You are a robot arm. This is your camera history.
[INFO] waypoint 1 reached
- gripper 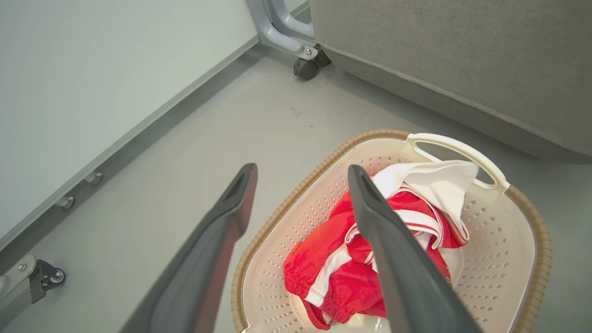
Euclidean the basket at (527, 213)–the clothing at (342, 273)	21.2 centimetres
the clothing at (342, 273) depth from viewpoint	29.7 centimetres
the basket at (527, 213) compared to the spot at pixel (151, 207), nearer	the basket at (527, 213)
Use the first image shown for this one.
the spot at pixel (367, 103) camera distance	52.5 centimetres
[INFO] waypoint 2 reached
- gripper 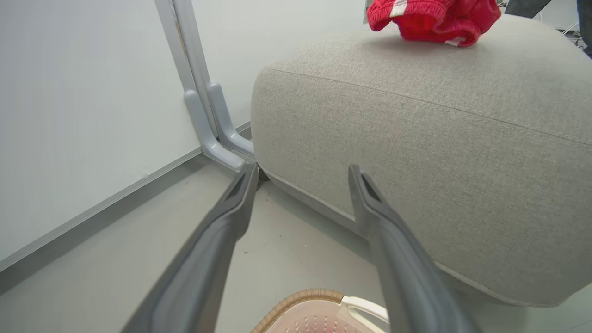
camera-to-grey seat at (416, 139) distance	26.2 centimetres
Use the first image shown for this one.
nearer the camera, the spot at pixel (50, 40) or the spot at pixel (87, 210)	the spot at pixel (50, 40)
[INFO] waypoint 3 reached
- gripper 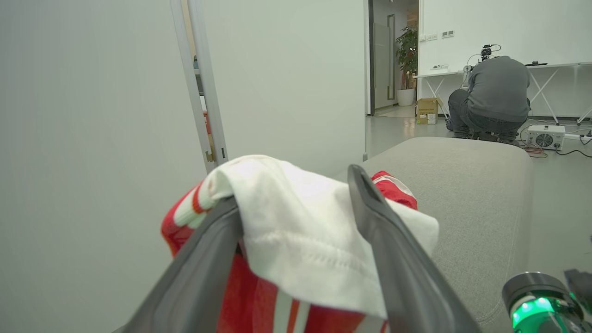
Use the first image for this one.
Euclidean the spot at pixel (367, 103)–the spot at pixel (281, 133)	21.1 centimetres
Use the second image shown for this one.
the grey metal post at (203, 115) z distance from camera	61.0 centimetres
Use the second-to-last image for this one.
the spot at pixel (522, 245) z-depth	23.2 centimetres
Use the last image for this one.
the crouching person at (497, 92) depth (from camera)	174.4 centimetres
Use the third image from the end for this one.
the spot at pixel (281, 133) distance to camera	53.2 centimetres
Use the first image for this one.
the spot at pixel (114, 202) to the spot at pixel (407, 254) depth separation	47.0 centimetres
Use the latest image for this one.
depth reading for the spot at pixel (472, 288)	34.1 centimetres
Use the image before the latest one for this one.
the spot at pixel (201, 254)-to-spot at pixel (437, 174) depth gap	19.4 centimetres
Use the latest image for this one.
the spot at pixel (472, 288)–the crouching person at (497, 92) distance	206.9 centimetres
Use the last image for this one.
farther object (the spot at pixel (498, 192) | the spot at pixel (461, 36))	the spot at pixel (461, 36)
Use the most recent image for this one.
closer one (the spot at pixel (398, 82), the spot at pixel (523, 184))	the spot at pixel (523, 184)
